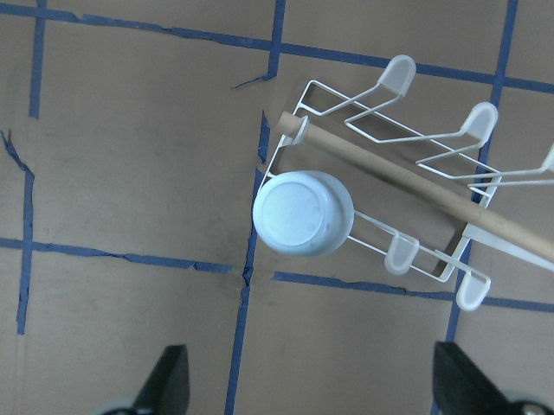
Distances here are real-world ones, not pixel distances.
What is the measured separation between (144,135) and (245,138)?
0.341ft

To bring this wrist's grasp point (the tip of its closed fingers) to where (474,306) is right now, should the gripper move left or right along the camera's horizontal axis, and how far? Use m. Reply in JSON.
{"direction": "right", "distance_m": 0.128}

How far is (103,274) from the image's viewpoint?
43.3 cm

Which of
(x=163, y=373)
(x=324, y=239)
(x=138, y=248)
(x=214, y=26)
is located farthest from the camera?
(x=138, y=248)

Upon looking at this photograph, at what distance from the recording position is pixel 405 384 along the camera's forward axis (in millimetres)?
460

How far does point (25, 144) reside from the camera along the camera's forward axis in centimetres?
41.3

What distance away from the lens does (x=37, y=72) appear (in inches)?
15.89

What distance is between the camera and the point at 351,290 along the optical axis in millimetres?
444

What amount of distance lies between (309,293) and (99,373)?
0.252 meters

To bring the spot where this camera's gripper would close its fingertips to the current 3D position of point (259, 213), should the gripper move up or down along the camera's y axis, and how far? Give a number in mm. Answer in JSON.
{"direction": "up", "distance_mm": 54}

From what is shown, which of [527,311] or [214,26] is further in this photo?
[527,311]

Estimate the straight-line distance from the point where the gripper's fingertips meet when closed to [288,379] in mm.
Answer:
327

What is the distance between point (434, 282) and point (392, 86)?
0.856 feet

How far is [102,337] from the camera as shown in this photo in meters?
0.443

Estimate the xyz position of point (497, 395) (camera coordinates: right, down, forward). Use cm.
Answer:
(6.0, 5.3, 11.1)

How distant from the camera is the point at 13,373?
44.5cm

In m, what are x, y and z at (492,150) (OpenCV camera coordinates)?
(0.225, -0.059, 0.426)

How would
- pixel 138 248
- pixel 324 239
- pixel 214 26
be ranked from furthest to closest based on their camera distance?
pixel 138 248
pixel 214 26
pixel 324 239

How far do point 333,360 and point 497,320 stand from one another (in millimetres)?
191

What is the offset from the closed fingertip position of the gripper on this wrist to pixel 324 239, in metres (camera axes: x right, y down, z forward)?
(0.018, -0.036, 0.113)

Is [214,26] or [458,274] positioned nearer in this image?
[214,26]

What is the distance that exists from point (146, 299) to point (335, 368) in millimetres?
226

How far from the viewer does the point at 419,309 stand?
0.449 m

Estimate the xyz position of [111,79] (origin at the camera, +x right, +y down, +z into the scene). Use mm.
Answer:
(-174, -128, 407)

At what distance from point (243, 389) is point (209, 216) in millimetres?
203

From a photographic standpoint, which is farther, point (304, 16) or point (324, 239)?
point (304, 16)

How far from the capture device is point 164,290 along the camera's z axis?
0.438m
